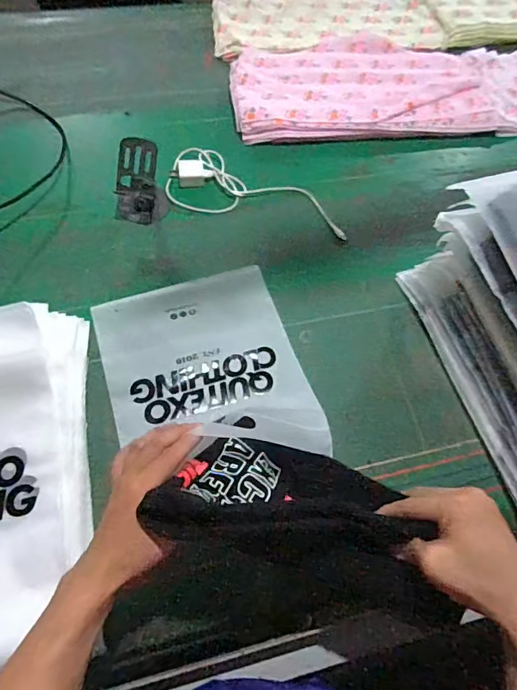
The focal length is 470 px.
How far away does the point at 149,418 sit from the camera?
59.4cm

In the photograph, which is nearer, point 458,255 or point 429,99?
point 458,255

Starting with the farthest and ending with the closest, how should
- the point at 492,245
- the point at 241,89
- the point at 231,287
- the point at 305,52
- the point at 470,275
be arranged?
the point at 305,52, the point at 241,89, the point at 231,287, the point at 470,275, the point at 492,245

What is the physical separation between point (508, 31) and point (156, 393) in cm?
113.9

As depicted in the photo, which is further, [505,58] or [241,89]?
[505,58]

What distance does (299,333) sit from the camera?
678 mm

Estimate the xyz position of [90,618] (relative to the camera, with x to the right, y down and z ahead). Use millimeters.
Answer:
(-136, 222, 383)

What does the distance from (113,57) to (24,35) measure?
0.205m

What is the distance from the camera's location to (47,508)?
1.686 ft

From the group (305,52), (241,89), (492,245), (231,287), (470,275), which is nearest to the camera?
(492,245)

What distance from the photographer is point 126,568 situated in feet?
1.318

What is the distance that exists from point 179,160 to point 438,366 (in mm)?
531

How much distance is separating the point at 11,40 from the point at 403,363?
1.005 m

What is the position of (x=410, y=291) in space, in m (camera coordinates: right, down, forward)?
(0.226, -0.080, 0.698)

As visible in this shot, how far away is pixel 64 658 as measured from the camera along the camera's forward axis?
36.3 cm

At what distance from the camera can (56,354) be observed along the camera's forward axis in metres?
0.570

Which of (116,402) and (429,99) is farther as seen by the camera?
(429,99)

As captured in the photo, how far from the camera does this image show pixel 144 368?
0.629 meters

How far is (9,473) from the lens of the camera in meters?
0.523

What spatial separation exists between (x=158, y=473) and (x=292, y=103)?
714mm

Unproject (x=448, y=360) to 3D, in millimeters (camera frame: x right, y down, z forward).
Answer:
(262, 22, 651)

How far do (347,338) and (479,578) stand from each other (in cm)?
39.8

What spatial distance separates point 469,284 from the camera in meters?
0.591
